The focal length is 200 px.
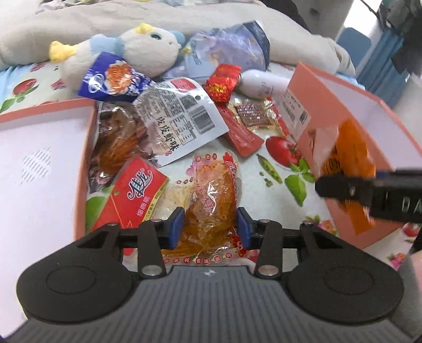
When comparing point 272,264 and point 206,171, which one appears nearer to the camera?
point 272,264

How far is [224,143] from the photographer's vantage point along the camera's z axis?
0.286 meters

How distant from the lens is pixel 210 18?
50.3 cm

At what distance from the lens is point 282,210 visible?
23.7 cm

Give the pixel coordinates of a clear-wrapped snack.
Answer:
[211,192]

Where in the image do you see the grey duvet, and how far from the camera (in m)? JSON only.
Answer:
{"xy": [163, 23], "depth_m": 0.411}

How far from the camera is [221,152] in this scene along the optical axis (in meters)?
0.274

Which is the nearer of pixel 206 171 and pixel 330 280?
pixel 330 280

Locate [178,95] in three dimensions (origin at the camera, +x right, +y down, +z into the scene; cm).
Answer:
(-4.3, -9.2, 24.3)

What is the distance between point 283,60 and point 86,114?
0.617 meters

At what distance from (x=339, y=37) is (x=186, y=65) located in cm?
200.3

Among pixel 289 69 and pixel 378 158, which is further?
pixel 289 69

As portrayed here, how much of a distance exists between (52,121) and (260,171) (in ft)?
1.083

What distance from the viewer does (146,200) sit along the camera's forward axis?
183mm

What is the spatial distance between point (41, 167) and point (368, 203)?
0.329 m

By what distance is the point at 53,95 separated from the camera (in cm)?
27.5

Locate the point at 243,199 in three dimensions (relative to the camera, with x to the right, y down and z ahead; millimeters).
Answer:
(40, 40, 235)

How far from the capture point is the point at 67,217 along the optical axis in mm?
163

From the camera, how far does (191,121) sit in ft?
0.825
